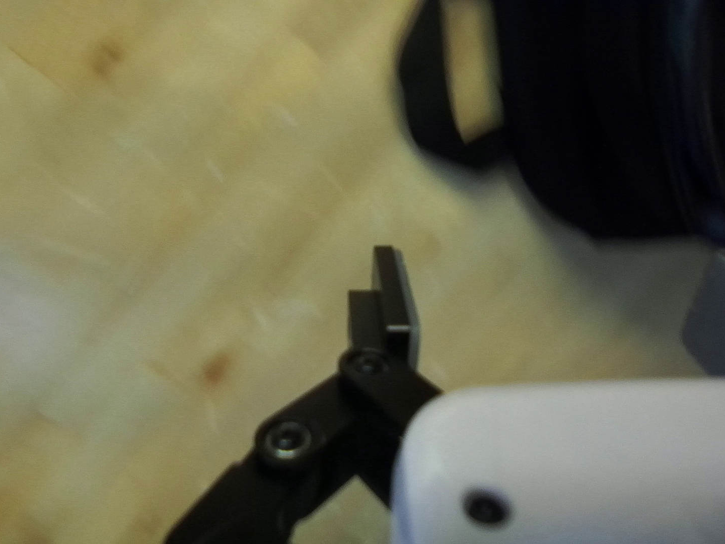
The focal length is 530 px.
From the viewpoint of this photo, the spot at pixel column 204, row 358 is 0.285m away.
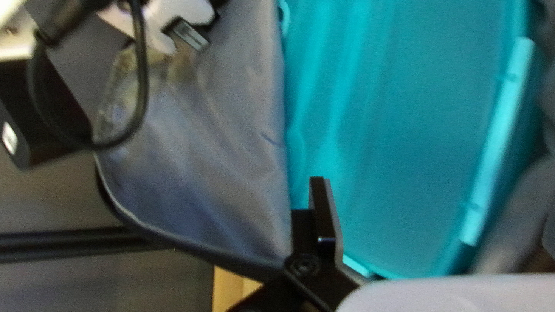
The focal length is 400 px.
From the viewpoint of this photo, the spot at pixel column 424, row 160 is 0.223m away.
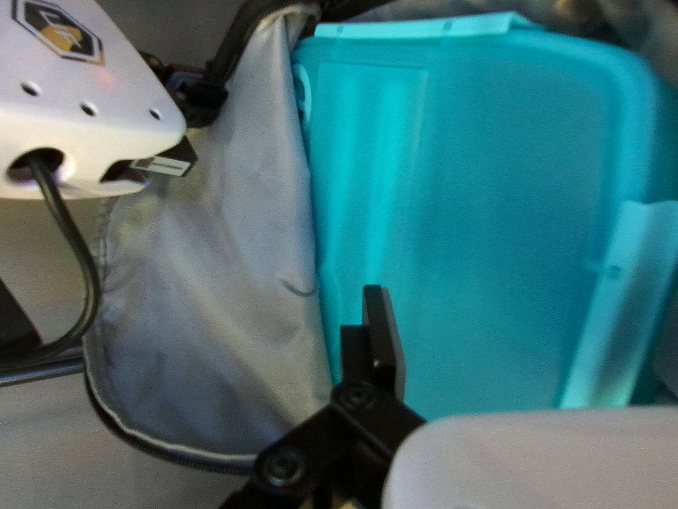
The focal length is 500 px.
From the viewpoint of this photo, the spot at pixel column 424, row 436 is 0.075m away.
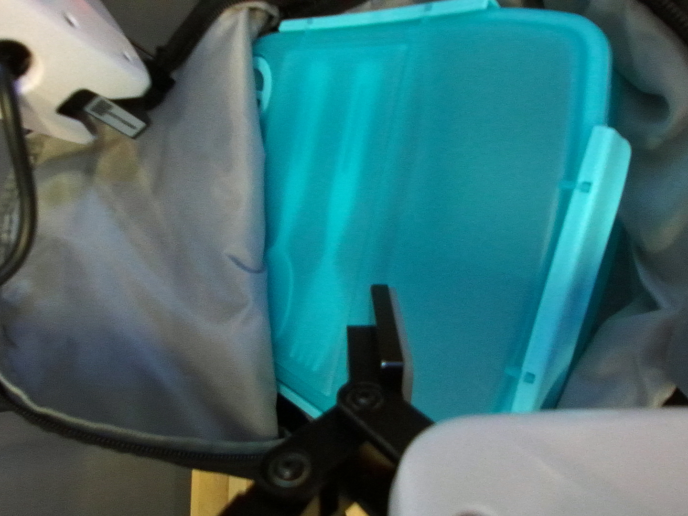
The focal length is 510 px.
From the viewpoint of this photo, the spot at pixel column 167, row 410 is 0.237m away.
